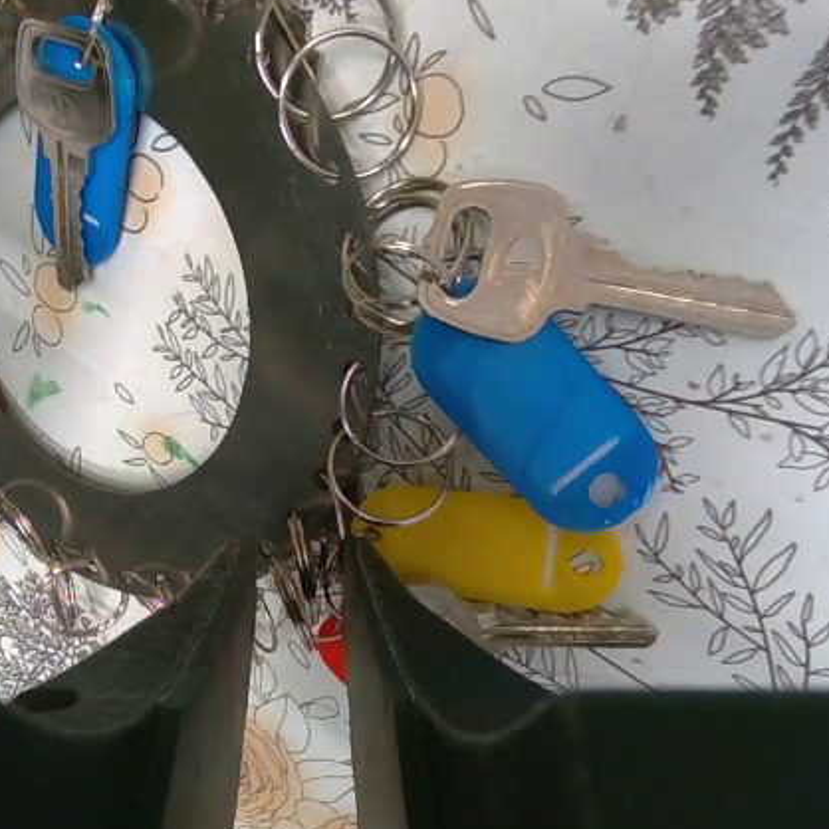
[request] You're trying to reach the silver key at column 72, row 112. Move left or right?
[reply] left
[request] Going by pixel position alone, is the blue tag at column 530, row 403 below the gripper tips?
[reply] no
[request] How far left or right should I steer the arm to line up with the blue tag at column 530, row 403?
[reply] right: 1.4 inches
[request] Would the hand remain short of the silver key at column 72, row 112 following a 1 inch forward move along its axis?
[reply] yes
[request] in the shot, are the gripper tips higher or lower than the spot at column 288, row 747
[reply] higher
